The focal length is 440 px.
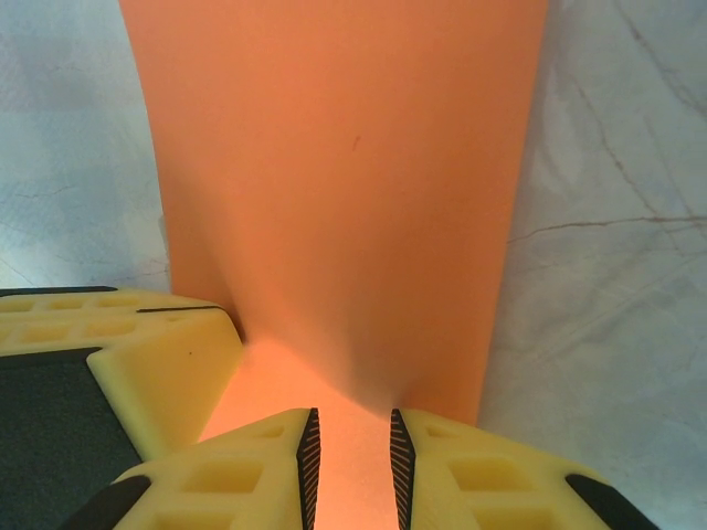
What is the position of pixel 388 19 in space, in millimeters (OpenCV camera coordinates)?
(7, -41, 72)

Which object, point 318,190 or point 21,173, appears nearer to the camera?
point 318,190

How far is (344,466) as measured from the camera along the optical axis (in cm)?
11.9

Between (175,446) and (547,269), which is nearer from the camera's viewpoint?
(547,269)

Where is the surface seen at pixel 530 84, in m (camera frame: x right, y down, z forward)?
(0.027, -0.027, 0.065)

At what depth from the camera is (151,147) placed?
113 millimetres

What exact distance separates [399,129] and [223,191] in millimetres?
48

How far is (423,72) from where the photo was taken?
0.235ft

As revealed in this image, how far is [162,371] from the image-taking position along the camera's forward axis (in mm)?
92

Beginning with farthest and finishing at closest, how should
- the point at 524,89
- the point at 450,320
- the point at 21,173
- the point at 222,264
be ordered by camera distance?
the point at 21,173 > the point at 222,264 > the point at 450,320 > the point at 524,89

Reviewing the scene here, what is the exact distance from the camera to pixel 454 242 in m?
0.080

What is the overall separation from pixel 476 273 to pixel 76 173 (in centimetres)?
12.6

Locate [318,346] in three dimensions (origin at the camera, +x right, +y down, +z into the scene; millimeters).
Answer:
(-7, 20, 107)

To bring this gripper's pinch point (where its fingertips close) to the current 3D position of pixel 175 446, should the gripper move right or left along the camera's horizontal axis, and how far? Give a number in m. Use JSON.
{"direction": "left", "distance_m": 0.039}

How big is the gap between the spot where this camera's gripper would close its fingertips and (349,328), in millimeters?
22

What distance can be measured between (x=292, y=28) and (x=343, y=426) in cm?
9.3

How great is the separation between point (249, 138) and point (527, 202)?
5.9 cm

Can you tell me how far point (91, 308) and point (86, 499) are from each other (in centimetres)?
4.4

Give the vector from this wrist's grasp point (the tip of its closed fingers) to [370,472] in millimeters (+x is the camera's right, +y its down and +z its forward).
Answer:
(4, 19, 21)

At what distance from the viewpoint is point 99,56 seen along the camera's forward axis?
11.1cm

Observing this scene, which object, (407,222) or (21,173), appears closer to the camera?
(407,222)

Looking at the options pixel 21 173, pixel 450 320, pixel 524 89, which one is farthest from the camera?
pixel 21 173

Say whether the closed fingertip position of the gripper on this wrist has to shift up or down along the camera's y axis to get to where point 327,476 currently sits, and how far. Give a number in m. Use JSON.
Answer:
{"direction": "down", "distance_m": 0.026}

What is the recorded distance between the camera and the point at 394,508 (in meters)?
0.114

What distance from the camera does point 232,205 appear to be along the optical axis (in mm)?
105

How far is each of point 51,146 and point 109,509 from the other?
12.5 cm

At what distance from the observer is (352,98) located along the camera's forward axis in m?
0.080
